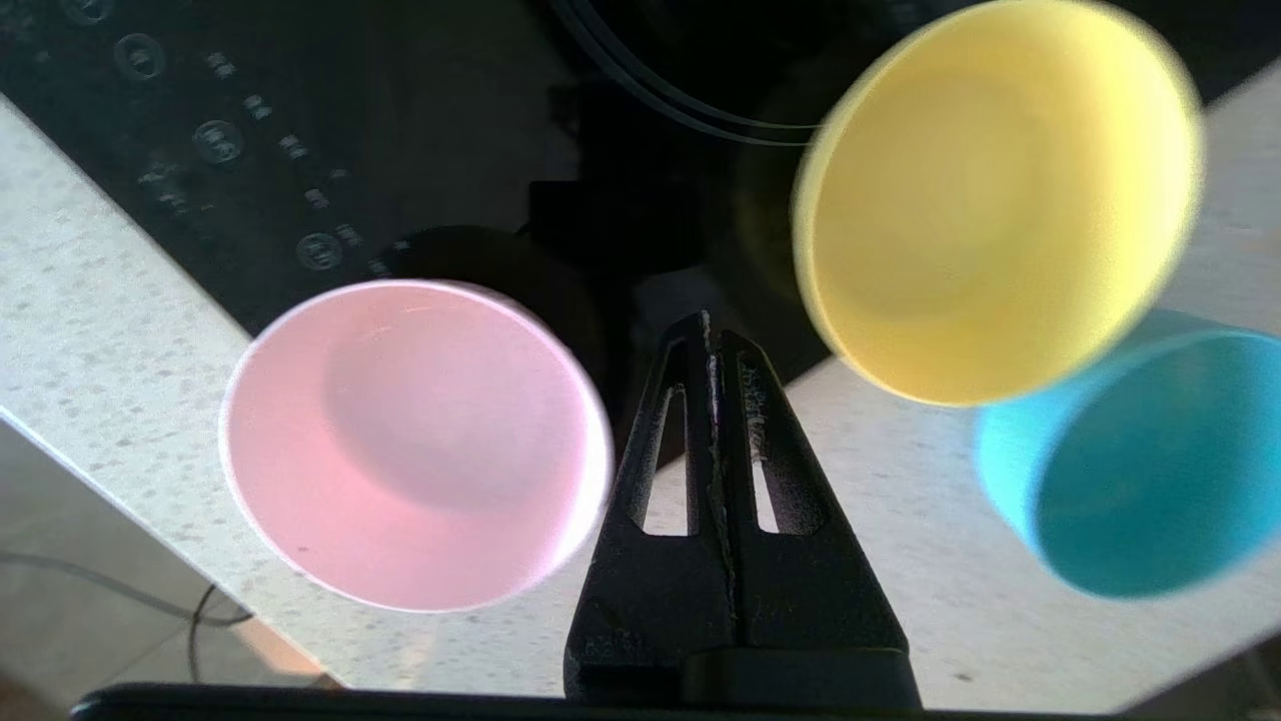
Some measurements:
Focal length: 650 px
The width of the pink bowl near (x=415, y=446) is 130 mm.
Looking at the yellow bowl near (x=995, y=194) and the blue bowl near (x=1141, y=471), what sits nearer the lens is the yellow bowl.
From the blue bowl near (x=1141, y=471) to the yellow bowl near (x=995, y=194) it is 152 mm.
